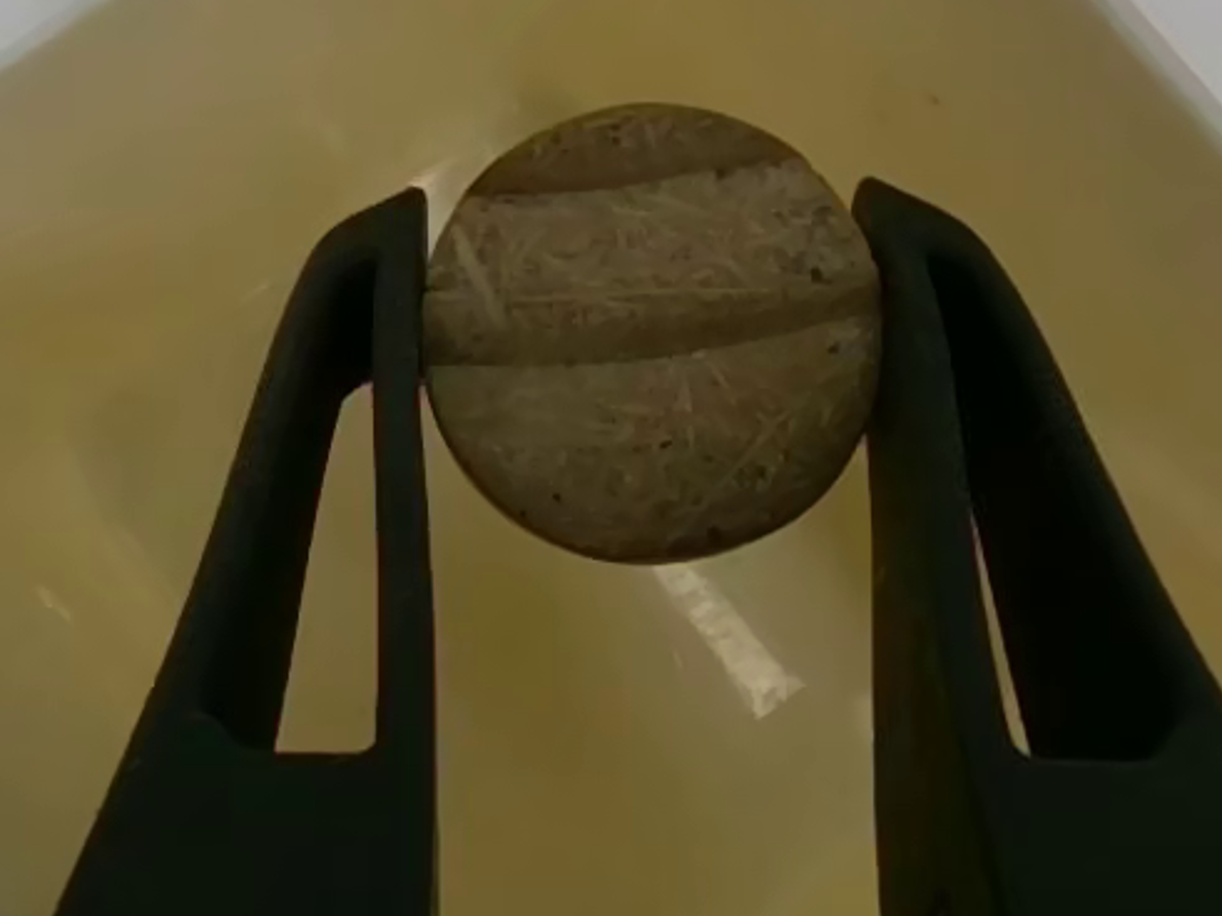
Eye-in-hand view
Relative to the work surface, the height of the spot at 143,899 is 14 cm.
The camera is 22 cm above the work surface.
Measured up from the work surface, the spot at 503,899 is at 0 cm.
